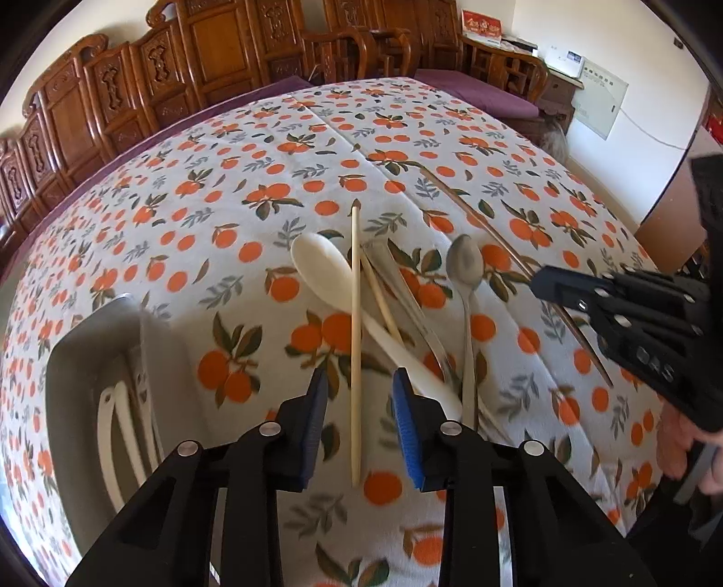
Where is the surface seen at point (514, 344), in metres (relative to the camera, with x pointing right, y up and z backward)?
(0.104, -0.026, -0.168)

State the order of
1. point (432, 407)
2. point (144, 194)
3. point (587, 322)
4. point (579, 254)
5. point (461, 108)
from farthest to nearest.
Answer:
1. point (461, 108)
2. point (144, 194)
3. point (579, 254)
4. point (587, 322)
5. point (432, 407)

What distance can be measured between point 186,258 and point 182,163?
217 millimetres

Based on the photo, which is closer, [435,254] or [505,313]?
[505,313]

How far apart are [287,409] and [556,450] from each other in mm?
169

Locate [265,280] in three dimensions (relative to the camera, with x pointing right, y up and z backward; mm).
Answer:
(-70, 20, -195)

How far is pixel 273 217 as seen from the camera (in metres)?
0.23

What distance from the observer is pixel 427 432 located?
7.9 cm

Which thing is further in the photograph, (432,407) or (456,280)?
(456,280)

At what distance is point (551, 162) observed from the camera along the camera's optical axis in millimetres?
303

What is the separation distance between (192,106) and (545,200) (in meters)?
1.20

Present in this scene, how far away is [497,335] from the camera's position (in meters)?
0.17

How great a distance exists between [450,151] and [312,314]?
0.867ft

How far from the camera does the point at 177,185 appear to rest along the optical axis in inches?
10.72

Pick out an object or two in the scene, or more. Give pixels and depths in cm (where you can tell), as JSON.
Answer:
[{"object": "grey metal tray", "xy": [72, 361]}, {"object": "metal spoon", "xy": [464, 267], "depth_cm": 19.0}, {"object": "pale wooden chopstick", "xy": [356, 316], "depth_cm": 17.3}, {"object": "white spoon", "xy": [323, 271], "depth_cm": 18.4}]

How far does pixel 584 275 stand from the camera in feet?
0.41

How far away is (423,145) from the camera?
294mm

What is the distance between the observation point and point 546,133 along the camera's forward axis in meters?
1.08
